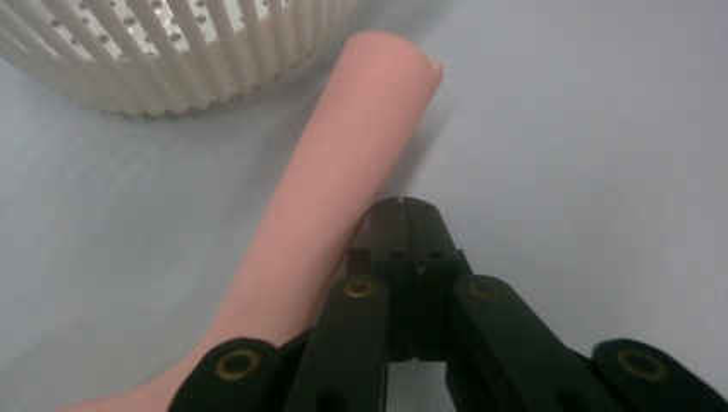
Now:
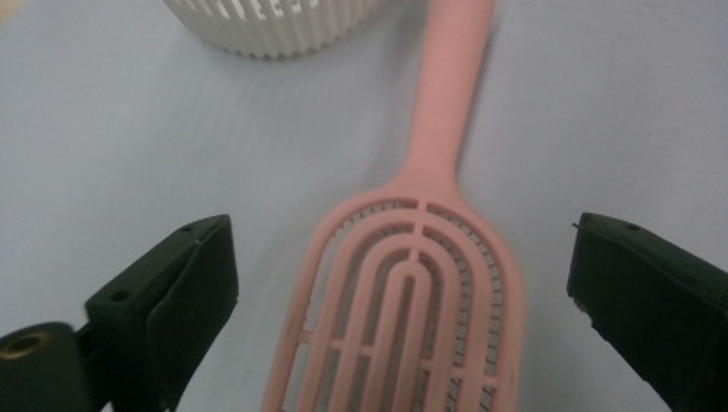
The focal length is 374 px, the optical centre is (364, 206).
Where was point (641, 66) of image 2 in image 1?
[638, 232]
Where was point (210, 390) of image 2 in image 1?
out of view
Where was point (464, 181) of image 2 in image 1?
hidden
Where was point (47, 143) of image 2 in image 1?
out of view
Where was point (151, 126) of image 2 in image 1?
out of view
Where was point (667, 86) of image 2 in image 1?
[670, 271]
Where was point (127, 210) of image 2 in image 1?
out of view
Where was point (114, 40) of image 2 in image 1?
out of view
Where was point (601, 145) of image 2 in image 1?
hidden
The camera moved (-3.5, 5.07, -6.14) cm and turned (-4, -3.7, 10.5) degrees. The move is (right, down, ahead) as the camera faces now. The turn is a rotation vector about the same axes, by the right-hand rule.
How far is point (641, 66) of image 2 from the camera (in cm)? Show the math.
Match in image 1: (638, 232)
Lens distortion: small
Without the rotation = (638, 232) rotated by (4, 3.7, -10.5) degrees = (675, 151)
Shift in y = 151 - 66 = 85 px
Pixels from centre = 151 - 206 = -55 px
Depth = (focal length * move down - pixels from centre * move ahead) / shift = (374 * 5.07 - (-55) * (-6.14)) / 85 = (1896.18 - 337.7) / 85 = 1558.48 / 85 = 18.3 cm
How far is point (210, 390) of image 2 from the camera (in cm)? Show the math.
Match in image 1: out of view, so can't triangulate
Estimated depth ≈ 14.9 cm
